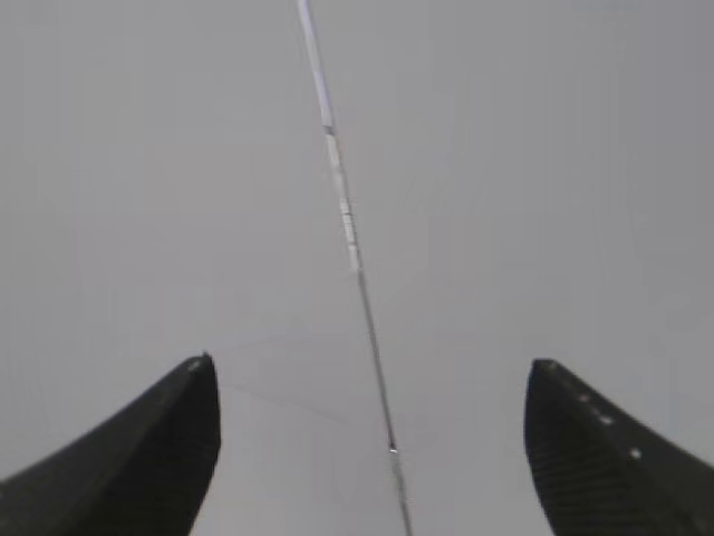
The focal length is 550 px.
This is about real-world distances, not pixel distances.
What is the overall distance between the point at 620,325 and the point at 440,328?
0.118 meters

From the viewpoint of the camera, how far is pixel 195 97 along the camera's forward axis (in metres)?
0.344

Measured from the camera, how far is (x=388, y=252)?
355 mm

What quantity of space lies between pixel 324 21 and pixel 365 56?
0.102 feet

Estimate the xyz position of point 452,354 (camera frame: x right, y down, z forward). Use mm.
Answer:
(63, 70, 366)

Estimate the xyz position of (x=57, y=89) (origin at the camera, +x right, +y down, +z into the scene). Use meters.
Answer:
(-0.186, -0.099, 0.344)

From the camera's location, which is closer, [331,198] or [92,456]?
[92,456]

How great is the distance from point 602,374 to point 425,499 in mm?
151

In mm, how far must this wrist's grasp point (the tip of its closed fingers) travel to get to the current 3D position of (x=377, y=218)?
238

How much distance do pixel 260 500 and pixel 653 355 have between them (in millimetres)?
290

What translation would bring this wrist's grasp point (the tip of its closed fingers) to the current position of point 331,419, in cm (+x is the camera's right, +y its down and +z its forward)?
(-2.0, 8.3, 26.3)

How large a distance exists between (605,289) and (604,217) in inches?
1.84

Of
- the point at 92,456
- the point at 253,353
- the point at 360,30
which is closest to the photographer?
the point at 92,456

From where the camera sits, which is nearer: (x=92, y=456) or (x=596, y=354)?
(x=92, y=456)

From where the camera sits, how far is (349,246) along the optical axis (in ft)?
1.173

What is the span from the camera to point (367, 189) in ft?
1.142

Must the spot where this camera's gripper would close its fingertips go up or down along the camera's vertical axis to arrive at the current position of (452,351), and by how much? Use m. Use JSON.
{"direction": "down", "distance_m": 0.032}

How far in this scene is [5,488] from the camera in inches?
2.80

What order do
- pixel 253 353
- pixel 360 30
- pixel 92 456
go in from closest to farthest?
pixel 92 456, pixel 360 30, pixel 253 353

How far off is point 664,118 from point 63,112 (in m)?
0.373

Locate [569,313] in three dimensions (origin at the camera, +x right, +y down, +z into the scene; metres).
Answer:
(0.138, 0.041, 0.359)

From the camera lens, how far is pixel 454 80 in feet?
1.096

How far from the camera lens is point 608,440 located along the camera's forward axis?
0.276 ft

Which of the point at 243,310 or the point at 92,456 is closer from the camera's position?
the point at 92,456

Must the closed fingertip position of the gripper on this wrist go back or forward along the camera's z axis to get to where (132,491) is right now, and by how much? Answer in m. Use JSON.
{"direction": "back", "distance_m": 0.038}

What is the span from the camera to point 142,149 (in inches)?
13.78

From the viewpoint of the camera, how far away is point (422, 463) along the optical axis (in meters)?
0.384
